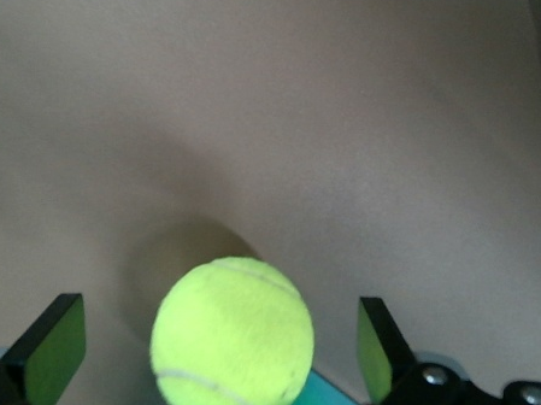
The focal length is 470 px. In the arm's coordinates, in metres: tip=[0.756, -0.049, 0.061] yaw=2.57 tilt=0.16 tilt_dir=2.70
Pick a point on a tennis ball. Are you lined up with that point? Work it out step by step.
Tennis ball: pixel (233, 335)
Spot straight below the gripper: (225, 307)
Gap right in the picture ≈ 0.003 m
Gap up in the picture ≈ -0.008 m
Picture right, in the arm's axes = (cos(yaw), sin(yaw)) = (cos(2.57), sin(2.57)) = (-0.841, 0.541)
Picture up, in the arm's axes = (-sin(yaw), cos(yaw)) = (-0.541, -0.841)
Move = gap right × picture right + gap up × picture up = 0.003 × (-0.841, 0.541) + (-0.008) × (-0.541, -0.841) = (0.002, 0.008) m
New position = tip + move = (0.756, -0.049) + (0.002, 0.008) = (0.758, -0.041) m
Distance to move = √(0.002² + 0.008²) = 0.008 m
Lined up (within 0.02 m)? 0.008 < 0.02, so yes
